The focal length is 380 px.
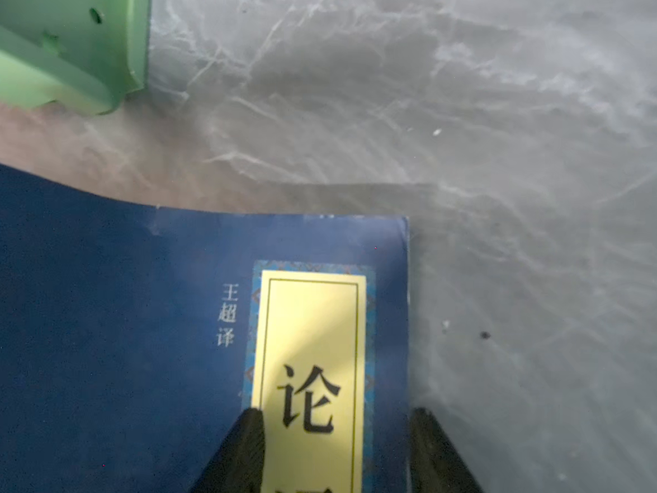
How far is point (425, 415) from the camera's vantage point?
9.1 centimetres

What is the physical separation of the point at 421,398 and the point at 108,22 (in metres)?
0.180

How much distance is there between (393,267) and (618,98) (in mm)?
73

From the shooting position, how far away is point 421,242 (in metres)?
0.111

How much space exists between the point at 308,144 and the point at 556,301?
0.281 ft

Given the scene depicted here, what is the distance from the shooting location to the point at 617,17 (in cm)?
9.6

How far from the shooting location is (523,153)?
0.335 ft

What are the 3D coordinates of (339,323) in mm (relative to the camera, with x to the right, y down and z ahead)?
(3, 19, 105)

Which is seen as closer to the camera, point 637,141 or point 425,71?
point 637,141

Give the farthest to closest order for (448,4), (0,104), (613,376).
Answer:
(0,104) > (448,4) > (613,376)

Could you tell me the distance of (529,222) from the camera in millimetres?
101

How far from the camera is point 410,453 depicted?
0.099 meters

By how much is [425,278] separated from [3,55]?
14.1 cm

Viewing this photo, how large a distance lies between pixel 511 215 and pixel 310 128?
0.069m

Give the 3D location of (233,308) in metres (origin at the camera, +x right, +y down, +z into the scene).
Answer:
(-0.027, 0.016, 0.109)

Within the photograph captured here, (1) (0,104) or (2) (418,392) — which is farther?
(1) (0,104)

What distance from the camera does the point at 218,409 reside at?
0.103 m

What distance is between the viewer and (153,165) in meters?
0.152

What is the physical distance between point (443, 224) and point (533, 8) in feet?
0.211

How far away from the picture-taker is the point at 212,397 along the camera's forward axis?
10.3 cm

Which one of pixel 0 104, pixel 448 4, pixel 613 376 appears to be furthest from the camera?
pixel 0 104

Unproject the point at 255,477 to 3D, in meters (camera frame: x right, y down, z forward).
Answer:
(-0.017, 0.049, 0.091)

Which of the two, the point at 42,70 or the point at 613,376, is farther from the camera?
the point at 42,70
